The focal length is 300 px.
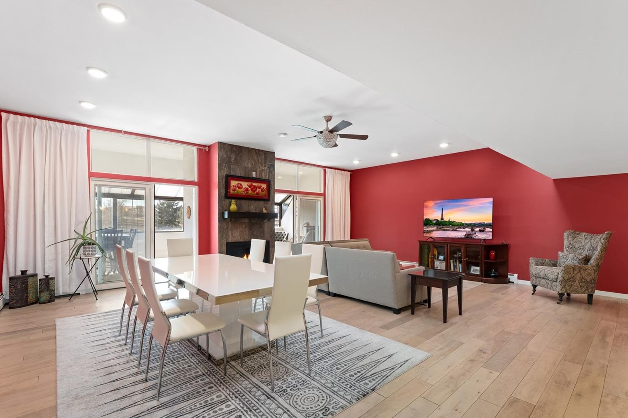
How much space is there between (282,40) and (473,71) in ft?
3.57

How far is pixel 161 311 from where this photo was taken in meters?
2.08

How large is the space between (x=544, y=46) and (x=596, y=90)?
812 millimetres

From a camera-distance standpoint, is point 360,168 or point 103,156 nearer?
point 103,156

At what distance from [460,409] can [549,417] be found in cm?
53

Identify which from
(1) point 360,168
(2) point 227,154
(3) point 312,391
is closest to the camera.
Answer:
(3) point 312,391

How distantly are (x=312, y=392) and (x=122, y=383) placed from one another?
143 cm

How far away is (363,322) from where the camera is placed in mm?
3508

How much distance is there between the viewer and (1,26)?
93.3 inches

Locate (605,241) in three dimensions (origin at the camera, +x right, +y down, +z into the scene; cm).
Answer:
(429, 48, 425)

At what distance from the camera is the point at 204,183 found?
6.18 m

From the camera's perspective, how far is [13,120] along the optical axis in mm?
4247

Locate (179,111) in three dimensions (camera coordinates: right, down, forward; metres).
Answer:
(-1.90, -1.38, 4.23)

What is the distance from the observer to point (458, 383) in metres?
2.19

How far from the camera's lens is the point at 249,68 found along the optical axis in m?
2.97

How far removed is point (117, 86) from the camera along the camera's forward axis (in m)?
3.43

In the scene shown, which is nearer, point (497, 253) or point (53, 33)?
point (53, 33)

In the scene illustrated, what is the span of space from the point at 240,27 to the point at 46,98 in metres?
3.16

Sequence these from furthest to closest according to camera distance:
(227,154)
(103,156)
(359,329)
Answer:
(227,154)
(103,156)
(359,329)

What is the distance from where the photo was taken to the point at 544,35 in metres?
1.32

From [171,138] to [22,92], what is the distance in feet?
7.30

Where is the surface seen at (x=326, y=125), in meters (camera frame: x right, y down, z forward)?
(0.19, -1.23, 4.37)

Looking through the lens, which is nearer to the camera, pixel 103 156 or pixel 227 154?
pixel 103 156
